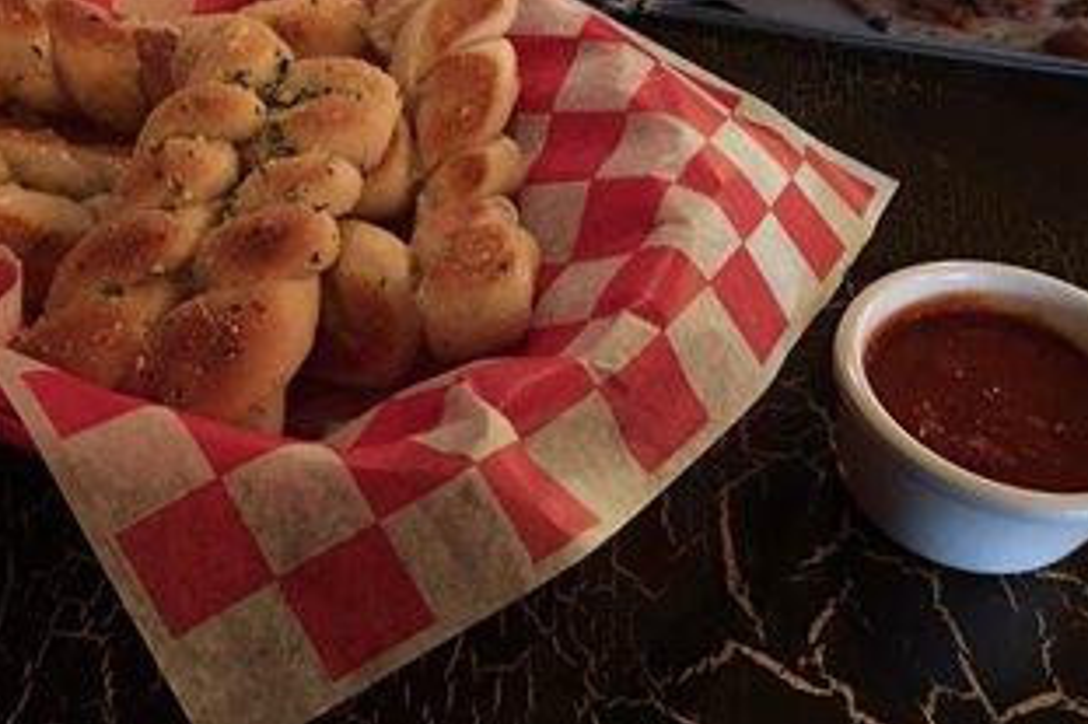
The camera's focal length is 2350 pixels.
the breadstick at (222, 225) width across (millimeters) = 46
depth of the breadstick at (222, 225) (millimeters) = 500
